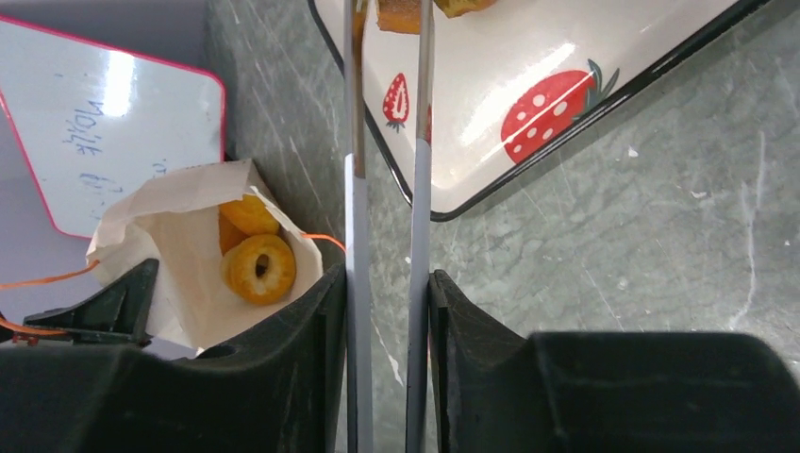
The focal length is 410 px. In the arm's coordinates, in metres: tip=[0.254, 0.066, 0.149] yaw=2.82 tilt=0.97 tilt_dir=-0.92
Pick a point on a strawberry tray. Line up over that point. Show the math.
Strawberry tray: at (542, 61)
Spot straight below the gripper: (589, 196)
Gap right in the picture ≈ -0.037 m
Gap up in the picture ≈ 0.072 m
Picture right, in the arm's axes = (cos(yaw), sin(yaw)) = (cos(2.82), sin(2.82)) = (-0.949, 0.316)
Picture up, in the arm's axes = (-sin(yaw), cos(yaw)) = (-0.316, -0.949)
Move = gap right × picture right + gap up × picture up = -0.037 × (-0.949, 0.316) + 0.072 × (-0.316, -0.949) = (0.012, -0.080) m
Goal = tip + move = (0.254, 0.066) + (0.012, -0.080) = (0.266, -0.014) m
Length of the move = √(0.012² + (-0.080)²) = 0.081 m
Lined up before the move (within 0.02 m)? 0.081 ≥ 0.02, so no
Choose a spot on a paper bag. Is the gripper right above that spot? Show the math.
Paper bag: at (159, 226)
Spot straight below the gripper: (589, 196)
Gap right in the picture ≈ -0.374 m
Gap up in the picture ≈ -0.093 m
Picture right, in the arm's axes = (cos(yaw), sin(yaw)) = (cos(2.82), sin(2.82)) = (-0.949, 0.316)
Picture up, in the arm's axes = (-sin(yaw), cos(yaw)) = (-0.316, -0.949)
Move = gap right × picture right + gap up × picture up = -0.374 × (-0.949, 0.316) + (-0.093) × (-0.316, -0.949) = (0.384, -0.030) m
Goal = tip + move = (0.254, 0.066) + (0.384, -0.030) = (0.638, 0.036) m
Length of the move = √(0.384² + (-0.030)²) = 0.385 m
Lined up (within 0.02 m)? 0.385 ≥ 0.02, so no
